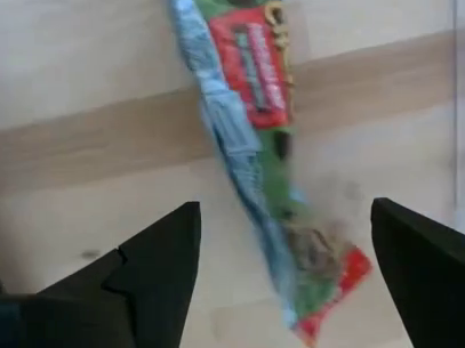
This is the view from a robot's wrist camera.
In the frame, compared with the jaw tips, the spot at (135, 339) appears lower.
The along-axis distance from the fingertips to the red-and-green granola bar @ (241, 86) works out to 1.0 centimeters.
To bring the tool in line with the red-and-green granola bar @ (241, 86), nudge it left.
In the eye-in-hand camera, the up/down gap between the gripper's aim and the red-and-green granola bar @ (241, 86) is 3.5 centimeters up.
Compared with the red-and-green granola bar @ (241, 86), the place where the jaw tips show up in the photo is lower.
